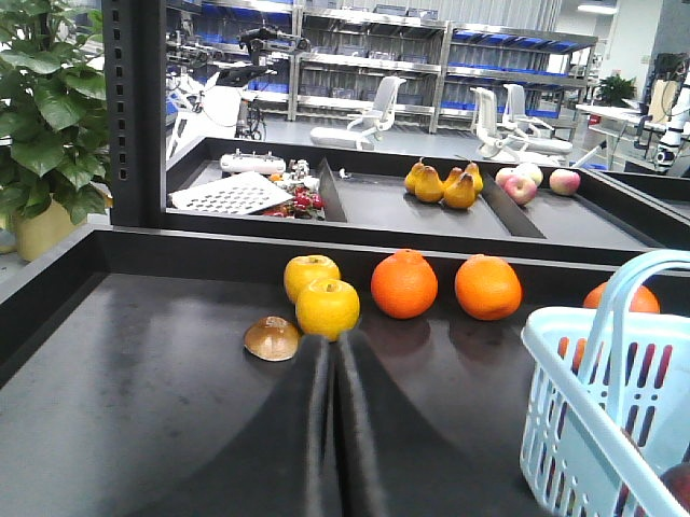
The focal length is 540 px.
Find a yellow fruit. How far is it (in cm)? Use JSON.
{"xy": [327, 309], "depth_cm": 64.2}
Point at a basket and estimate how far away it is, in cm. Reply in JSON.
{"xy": [585, 469], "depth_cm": 36.2}
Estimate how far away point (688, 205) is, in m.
1.559
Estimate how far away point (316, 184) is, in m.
1.292
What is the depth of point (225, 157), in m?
1.339
